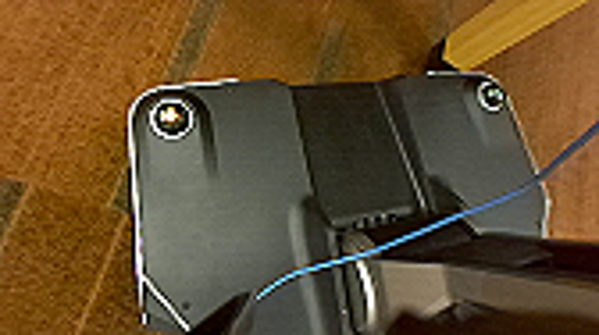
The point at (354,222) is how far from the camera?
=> ~476 mm.
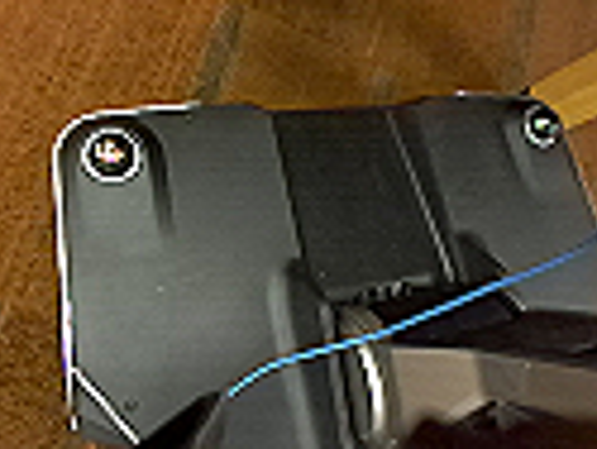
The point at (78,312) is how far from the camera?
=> ~382 mm.
